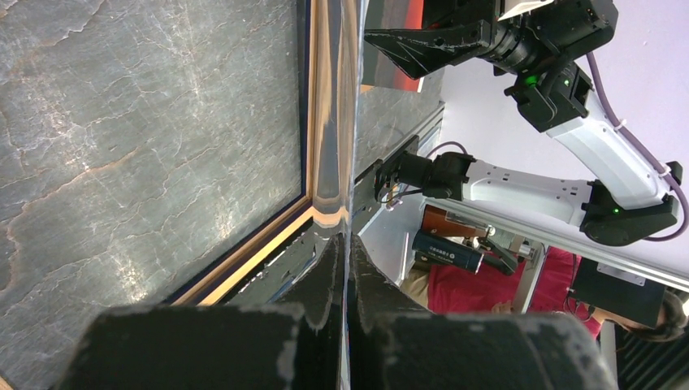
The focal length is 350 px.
Input: Quick one: depth of point x=207, y=205?
Output: 31.0 cm
Input: Tell me the distance from the viewpoint to point x=428, y=147.
Output: 91.8 cm
Input: Straight-line distance, point x=45, y=290 to point x=430, y=42?
Output: 36.1 cm
Input: Which is nearer to us in this shot, point x=430, y=42 or point x=88, y=52?
Output: Point x=88, y=52
Input: i need the depth for point x=67, y=112
Output: 19.5 cm
